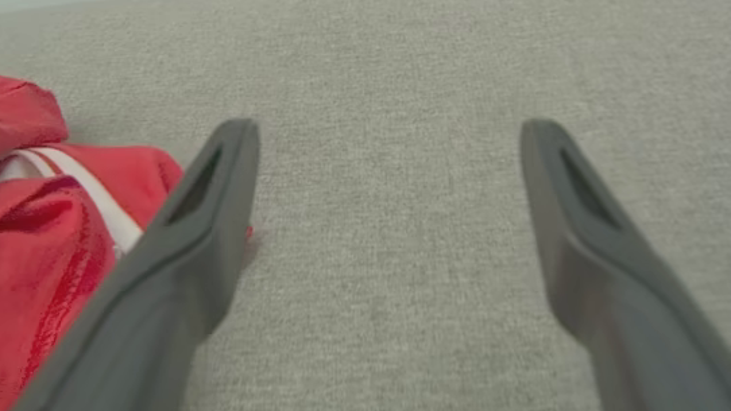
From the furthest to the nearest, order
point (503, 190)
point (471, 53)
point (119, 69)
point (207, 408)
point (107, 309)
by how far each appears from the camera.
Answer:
point (119, 69) → point (471, 53) → point (503, 190) → point (207, 408) → point (107, 309)

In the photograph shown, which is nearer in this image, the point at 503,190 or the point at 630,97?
the point at 503,190

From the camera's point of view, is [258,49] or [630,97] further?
[258,49]

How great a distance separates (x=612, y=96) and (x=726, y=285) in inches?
4.06

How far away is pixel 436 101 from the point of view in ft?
0.982

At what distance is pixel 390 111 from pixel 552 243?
21.5 cm

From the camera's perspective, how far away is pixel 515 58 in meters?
0.318

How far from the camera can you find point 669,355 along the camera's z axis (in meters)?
0.072

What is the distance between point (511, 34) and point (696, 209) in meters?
0.138

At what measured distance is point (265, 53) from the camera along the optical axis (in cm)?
35.4

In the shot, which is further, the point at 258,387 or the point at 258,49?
the point at 258,49

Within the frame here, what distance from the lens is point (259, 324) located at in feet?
0.754

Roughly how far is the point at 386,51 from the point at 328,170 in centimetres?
9.2

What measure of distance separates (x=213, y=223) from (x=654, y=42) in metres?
0.292

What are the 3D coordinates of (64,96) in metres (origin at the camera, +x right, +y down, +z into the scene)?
(-0.159, -0.058, 0.347)

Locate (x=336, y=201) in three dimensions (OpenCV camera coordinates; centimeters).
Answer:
(-1.1, -0.2, 26.3)

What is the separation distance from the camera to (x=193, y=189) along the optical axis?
0.303 feet

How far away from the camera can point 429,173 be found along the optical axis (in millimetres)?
267

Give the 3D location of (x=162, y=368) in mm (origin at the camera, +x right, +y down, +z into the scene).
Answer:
(-22, 17, 74)

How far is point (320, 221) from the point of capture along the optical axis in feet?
0.843

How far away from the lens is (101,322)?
7.5cm

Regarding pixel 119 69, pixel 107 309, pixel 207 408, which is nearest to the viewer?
pixel 107 309
